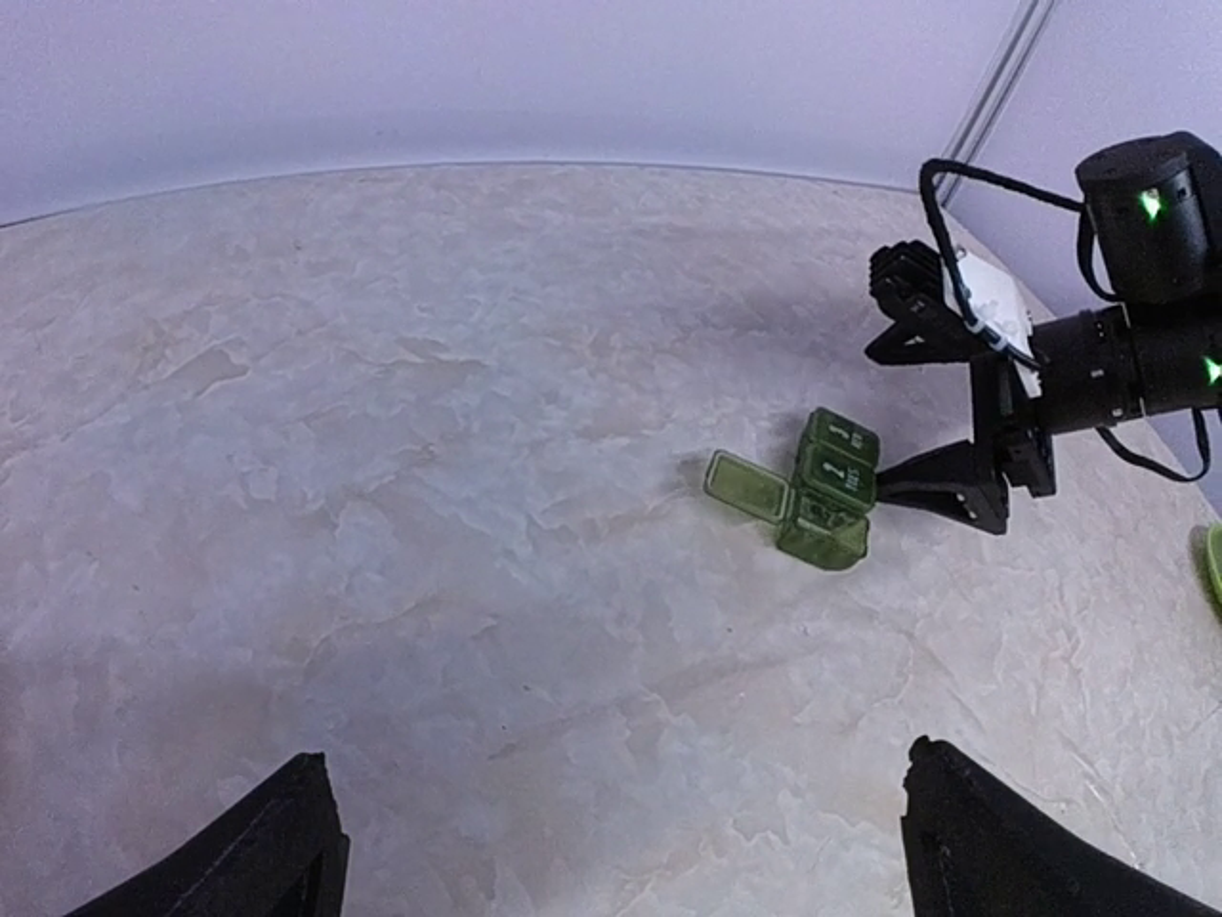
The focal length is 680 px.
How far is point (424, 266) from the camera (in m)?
0.379
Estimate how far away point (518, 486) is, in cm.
29.6
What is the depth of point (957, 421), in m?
0.425
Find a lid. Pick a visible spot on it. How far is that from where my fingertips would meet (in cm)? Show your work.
Where the fingertips would meet: at (621, 793), depth ≈ 9.4 cm
Lid: at (736, 482), depth ≈ 32.1 cm
Ahead = object depth - fingertip depth = 32.1 - 9.4 = 22.7 cm
Right of the fingertips ≈ 5.8 cm
Down from the fingertips ≈ -4.0 cm
Distance = √(ahead² + right² + down²) = √(22.7² + 5.8² + (-4.0)²) = 23.8 cm
